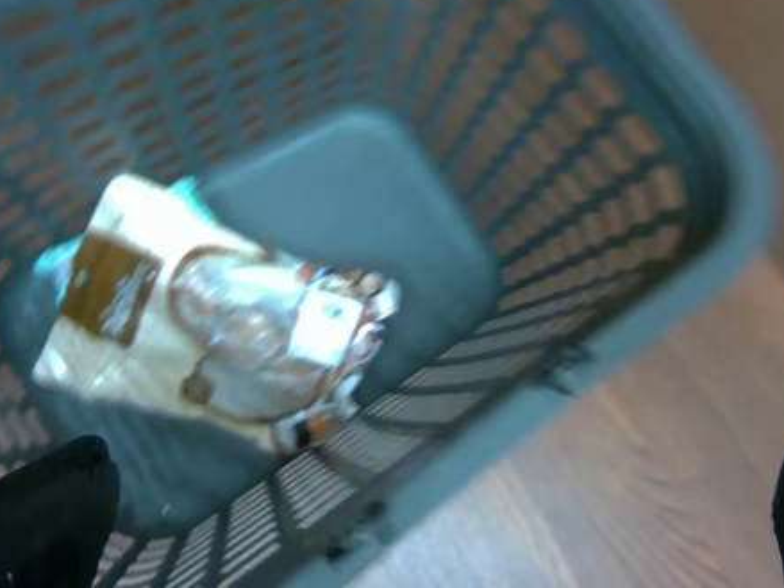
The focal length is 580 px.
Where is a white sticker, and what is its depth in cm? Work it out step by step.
Location: (322, 335)
Opposite edges: (315, 361), (335, 296)
Span in the image = √((335 − 315)² + (361 − 296)²) = 68 px
Actual span ≈ 4.9 cm
Distance from the camera = focal length × actual span ÷ span in the image = 580 × 4.9 ÷ 68 = 41.8 cm
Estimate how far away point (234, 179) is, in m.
0.483
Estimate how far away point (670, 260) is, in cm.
28.7
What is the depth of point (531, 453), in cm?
50.5
